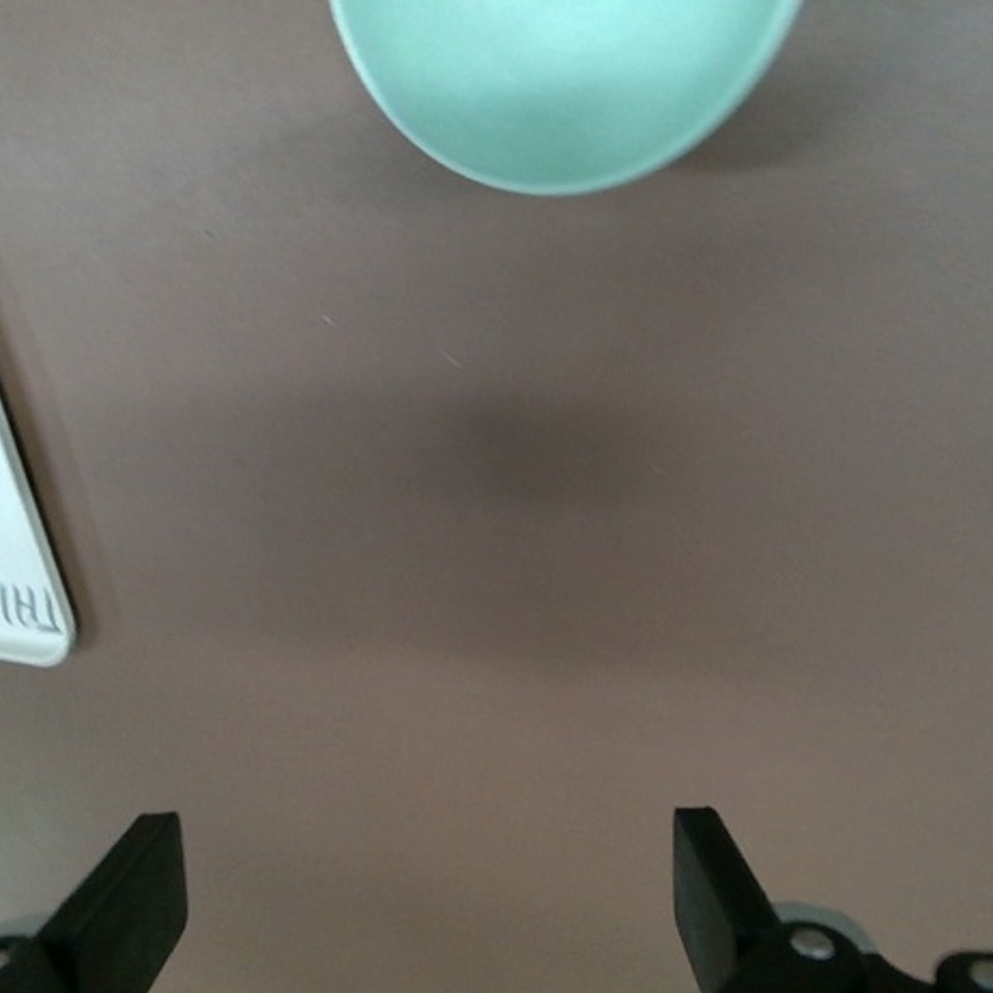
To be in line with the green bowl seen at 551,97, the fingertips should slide 3.3 centimetres right.
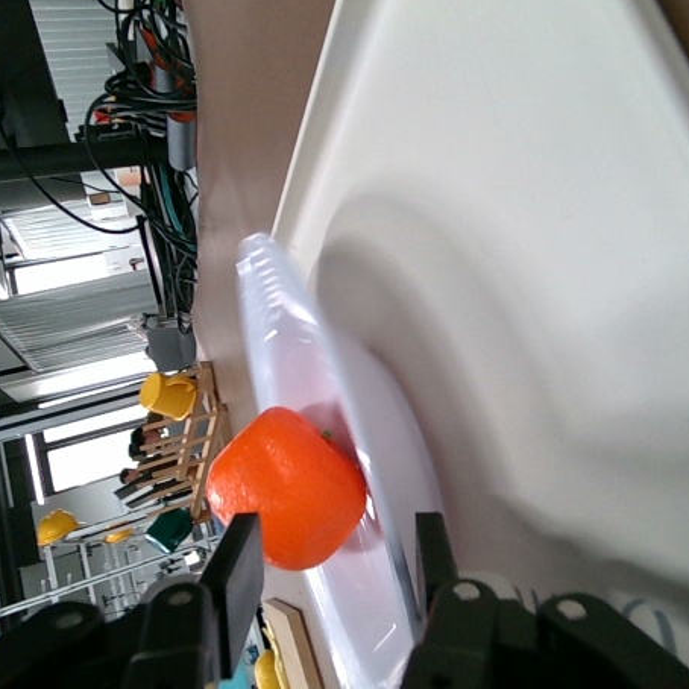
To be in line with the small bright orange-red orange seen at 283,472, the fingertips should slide 2.0 centimetres left.
